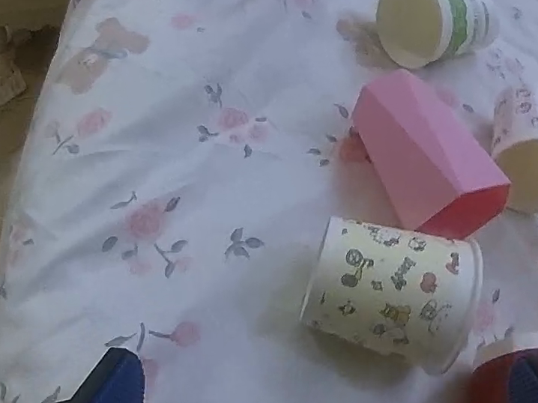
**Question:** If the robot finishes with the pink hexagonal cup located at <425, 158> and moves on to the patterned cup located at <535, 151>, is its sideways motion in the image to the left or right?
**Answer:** right

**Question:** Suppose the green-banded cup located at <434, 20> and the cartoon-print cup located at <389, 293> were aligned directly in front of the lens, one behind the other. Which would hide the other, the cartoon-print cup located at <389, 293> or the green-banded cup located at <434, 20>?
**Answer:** the cartoon-print cup

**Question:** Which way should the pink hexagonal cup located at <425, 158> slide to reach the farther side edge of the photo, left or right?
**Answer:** left

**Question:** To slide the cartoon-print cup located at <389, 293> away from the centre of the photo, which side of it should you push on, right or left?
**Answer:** left

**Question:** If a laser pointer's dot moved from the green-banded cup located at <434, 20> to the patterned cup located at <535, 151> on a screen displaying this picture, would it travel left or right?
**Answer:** right

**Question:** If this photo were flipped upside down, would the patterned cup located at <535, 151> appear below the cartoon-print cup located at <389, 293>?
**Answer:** yes

